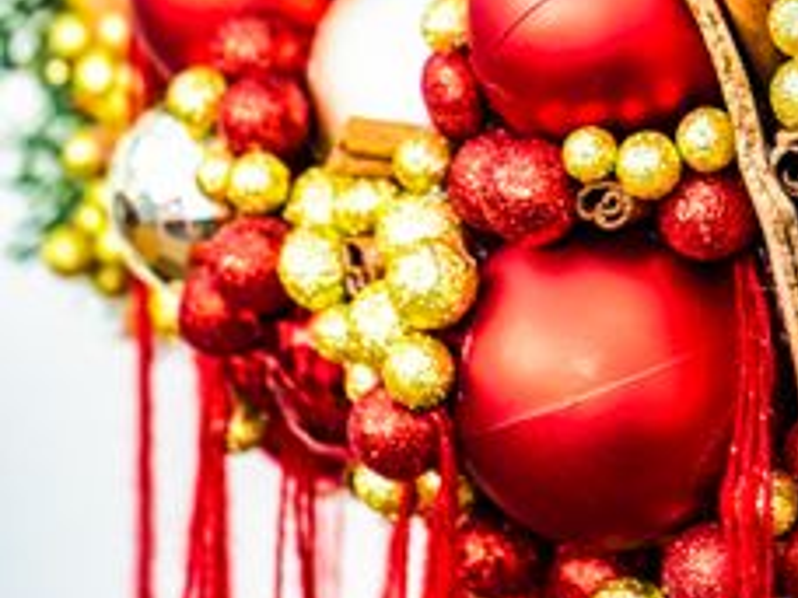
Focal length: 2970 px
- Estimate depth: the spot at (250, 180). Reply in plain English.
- The depth is 68.4 cm.
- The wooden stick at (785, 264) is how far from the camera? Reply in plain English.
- Somewhere near 59.7 cm.
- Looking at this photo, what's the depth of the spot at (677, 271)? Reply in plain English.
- The spot at (677, 271) sits about 62.2 cm away.
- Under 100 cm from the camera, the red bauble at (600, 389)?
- Yes.
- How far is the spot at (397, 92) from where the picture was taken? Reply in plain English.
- About 68.5 cm from the camera.
